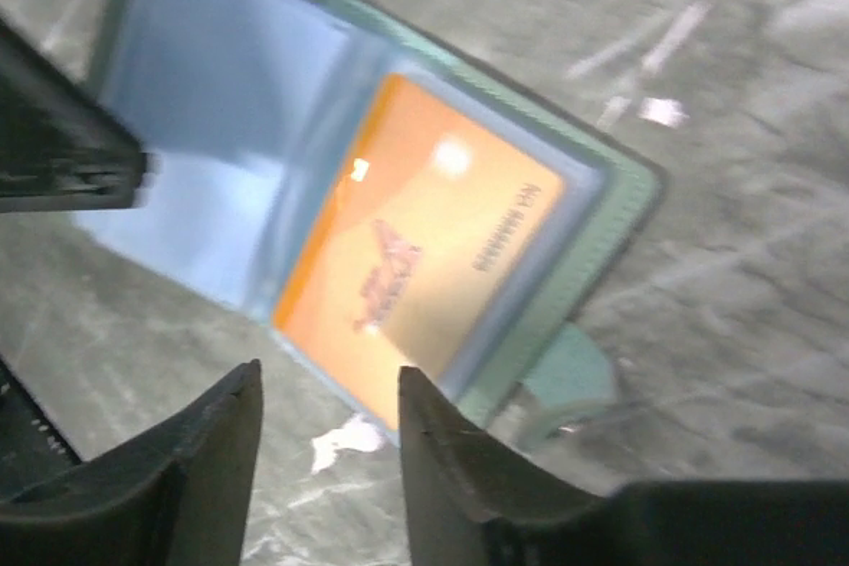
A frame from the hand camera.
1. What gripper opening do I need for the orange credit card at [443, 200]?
5.3cm.
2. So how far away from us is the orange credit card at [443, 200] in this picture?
15.9cm.
